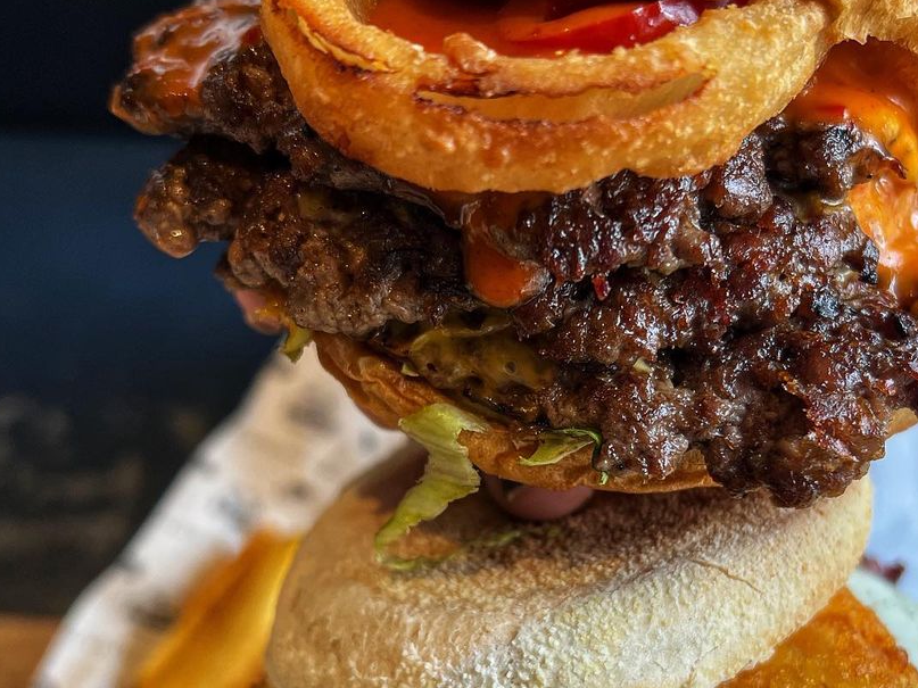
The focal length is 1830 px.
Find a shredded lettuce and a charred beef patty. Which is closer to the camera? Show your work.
Shredded lettuce: pixel (433, 479), depth ≈ 27.1 cm
Charred beef patty: pixel (589, 274), depth ≈ 24.3 cm
Compare the depths: 24.3 < 27.1
Closer: charred beef patty
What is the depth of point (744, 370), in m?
0.25
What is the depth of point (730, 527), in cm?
29.4
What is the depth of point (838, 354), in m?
0.25
